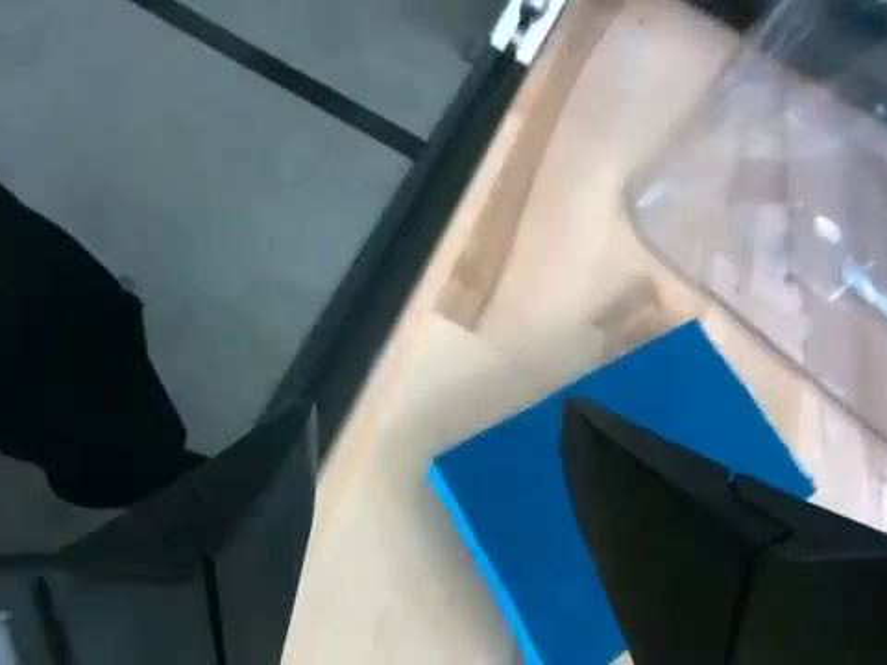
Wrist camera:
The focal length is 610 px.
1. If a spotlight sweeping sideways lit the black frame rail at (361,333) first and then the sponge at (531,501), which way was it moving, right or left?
Right
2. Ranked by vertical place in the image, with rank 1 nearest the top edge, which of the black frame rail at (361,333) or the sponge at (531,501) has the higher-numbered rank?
The sponge
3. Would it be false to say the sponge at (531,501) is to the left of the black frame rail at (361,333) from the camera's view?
Yes
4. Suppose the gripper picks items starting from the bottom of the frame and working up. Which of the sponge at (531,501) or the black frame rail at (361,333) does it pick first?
The sponge
